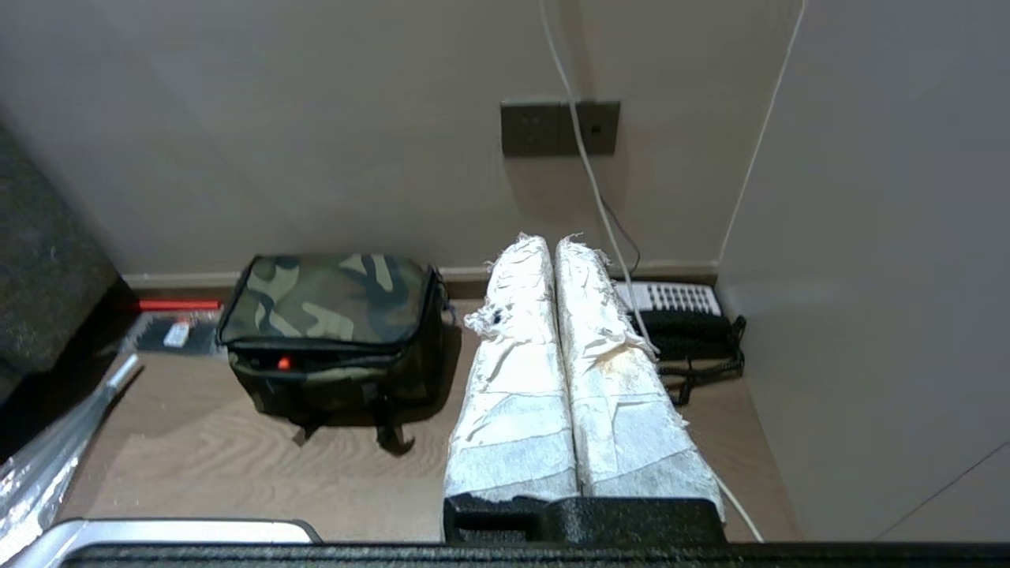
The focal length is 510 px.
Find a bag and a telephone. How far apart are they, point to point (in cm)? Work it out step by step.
Bag: pixel (331, 330), depth ≈ 76.0 cm
Telephone: pixel (696, 336), depth ≈ 87.9 cm
Difference in the image plane ≈ 59.0 cm
Depth difference = 87.9 - 76.0 = 11.9 cm
Distance = √(difference in the image plane² + depth difference²) = √(59.0² + 11.9²) = 60.2 cm
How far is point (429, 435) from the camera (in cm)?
82.0
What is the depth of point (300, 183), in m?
0.844
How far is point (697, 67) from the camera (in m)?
0.703
